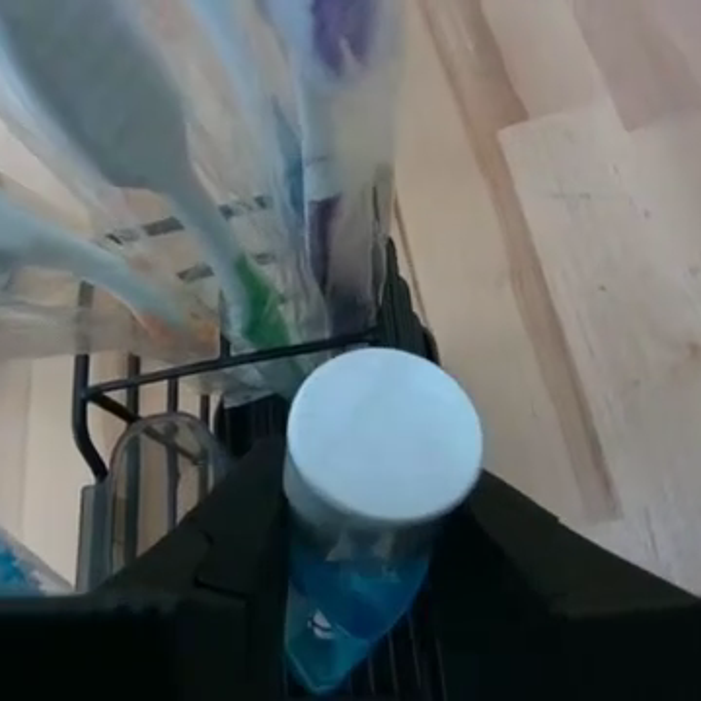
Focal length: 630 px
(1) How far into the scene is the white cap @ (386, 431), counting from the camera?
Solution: Roughly 0.074 meters from the viewpoint.
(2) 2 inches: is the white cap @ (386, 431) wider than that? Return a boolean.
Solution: False
